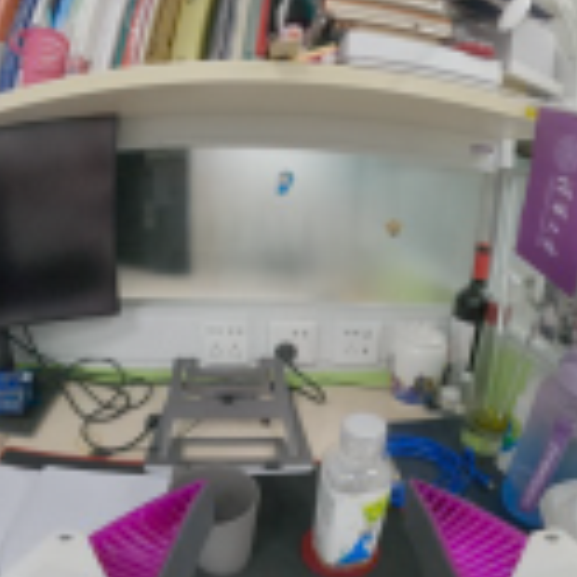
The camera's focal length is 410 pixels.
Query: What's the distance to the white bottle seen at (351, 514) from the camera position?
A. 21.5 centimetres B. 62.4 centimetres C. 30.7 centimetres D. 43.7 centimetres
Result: C. 30.7 centimetres
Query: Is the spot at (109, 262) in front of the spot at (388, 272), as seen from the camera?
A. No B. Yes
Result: B. Yes
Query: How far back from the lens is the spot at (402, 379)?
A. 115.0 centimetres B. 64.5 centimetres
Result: B. 64.5 centimetres
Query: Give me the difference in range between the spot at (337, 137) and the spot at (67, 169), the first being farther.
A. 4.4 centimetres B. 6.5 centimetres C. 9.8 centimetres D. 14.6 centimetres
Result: C. 9.8 centimetres
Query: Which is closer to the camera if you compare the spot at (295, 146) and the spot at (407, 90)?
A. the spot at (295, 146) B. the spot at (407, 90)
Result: B. the spot at (407, 90)
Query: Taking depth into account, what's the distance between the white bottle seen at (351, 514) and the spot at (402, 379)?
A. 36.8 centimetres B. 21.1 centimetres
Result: A. 36.8 centimetres
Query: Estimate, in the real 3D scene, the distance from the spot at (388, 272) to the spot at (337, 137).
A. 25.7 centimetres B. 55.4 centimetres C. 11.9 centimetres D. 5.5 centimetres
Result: A. 25.7 centimetres
